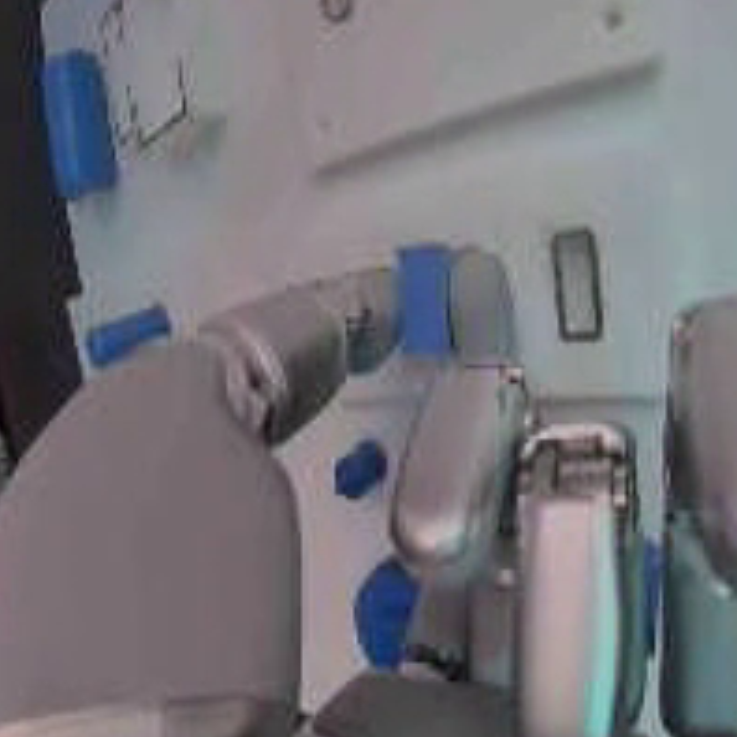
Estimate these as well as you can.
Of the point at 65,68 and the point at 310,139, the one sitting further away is the point at 65,68.
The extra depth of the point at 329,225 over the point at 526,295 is 3.6 centimeters.
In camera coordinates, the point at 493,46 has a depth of 12.2 centimeters.
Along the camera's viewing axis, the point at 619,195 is 11.5 centimeters out.
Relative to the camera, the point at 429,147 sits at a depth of 14.3 centimeters.
